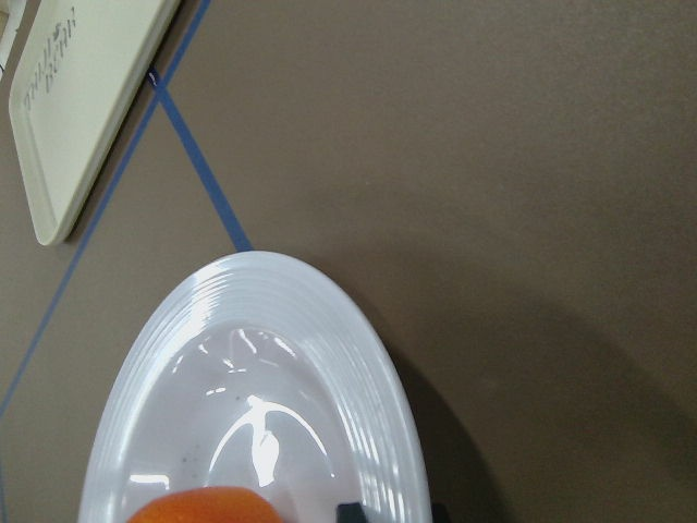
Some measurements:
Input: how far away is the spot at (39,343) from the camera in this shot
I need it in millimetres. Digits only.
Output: 446
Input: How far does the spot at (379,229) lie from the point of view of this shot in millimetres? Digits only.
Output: 207
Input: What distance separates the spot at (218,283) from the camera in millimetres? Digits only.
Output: 212
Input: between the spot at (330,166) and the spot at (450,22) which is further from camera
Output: spot at (330,166)
